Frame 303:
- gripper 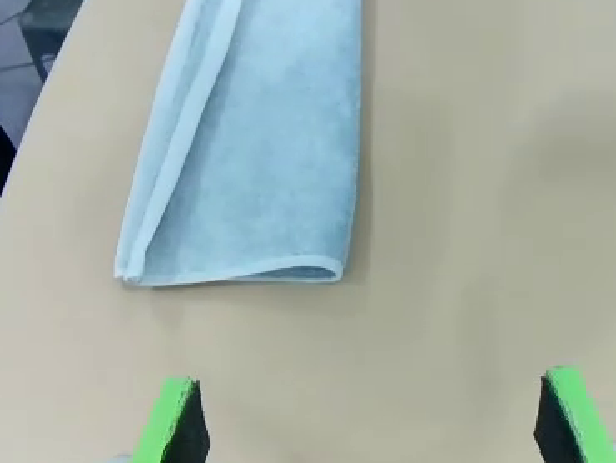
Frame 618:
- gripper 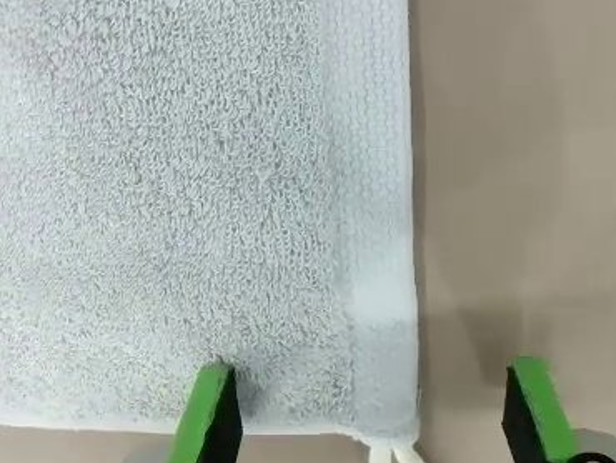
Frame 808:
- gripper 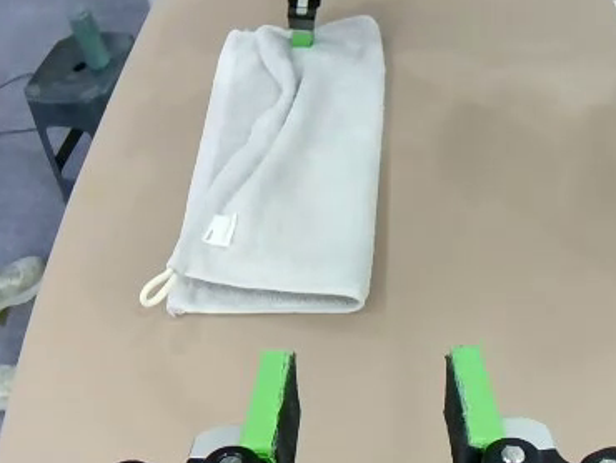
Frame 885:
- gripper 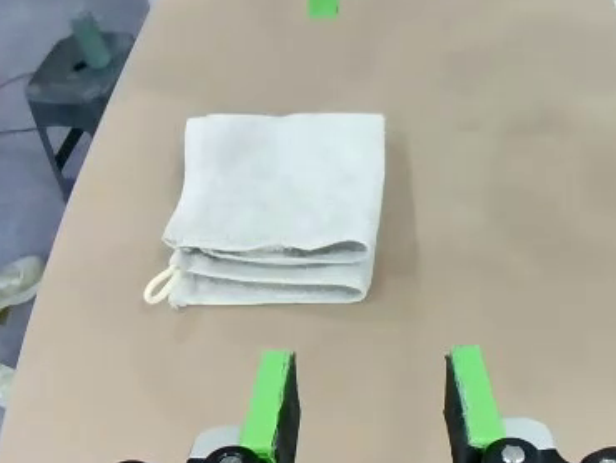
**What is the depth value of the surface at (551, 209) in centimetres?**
50.2 cm

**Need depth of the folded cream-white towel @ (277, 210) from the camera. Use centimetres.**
52.7 cm

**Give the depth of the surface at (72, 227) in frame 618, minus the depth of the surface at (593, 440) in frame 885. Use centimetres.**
-24.3 cm

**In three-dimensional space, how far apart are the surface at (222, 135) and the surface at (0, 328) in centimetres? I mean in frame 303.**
22.4 cm

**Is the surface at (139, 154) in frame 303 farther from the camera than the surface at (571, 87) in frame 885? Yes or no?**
no

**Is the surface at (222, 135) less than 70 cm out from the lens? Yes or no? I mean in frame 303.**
yes

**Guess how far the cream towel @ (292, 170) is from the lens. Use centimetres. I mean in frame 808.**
55.6 cm

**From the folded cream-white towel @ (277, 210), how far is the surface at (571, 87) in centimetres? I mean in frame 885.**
33.6 cm

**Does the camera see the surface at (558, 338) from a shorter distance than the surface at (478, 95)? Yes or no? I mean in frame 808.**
yes

